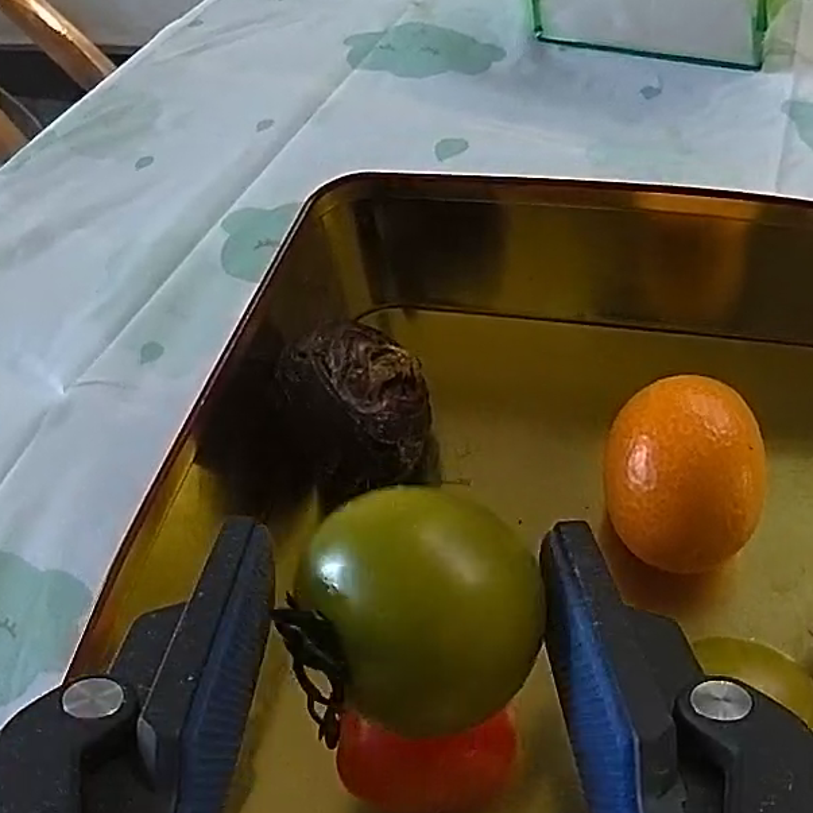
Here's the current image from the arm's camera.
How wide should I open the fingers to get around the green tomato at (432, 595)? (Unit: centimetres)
2.7 centimetres or so.

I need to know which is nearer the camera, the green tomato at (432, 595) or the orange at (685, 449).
The green tomato is closer to the camera.

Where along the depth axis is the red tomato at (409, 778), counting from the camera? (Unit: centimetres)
Depth: 12.9 centimetres.

